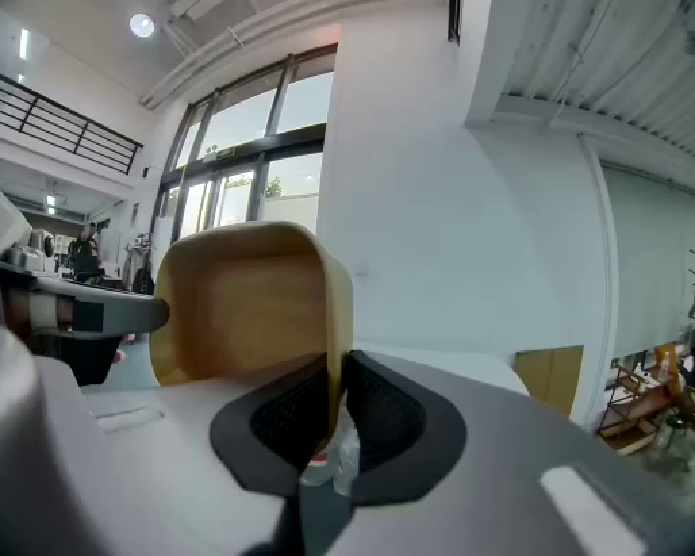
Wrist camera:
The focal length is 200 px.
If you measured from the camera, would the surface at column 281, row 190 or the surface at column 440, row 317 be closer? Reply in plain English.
The surface at column 440, row 317, by the look of it.
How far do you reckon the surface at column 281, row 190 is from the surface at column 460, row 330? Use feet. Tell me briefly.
Approximately 7 feet.
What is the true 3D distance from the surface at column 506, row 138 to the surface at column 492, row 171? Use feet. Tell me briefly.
Around 1 foot, point to point.
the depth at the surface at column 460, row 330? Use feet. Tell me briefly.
4 feet or so.
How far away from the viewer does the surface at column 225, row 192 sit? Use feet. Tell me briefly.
7 feet or so.
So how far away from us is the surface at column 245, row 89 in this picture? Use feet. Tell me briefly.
Estimated at 8 feet.
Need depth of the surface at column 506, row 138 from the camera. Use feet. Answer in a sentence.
It's roughly 4 feet from the lens.
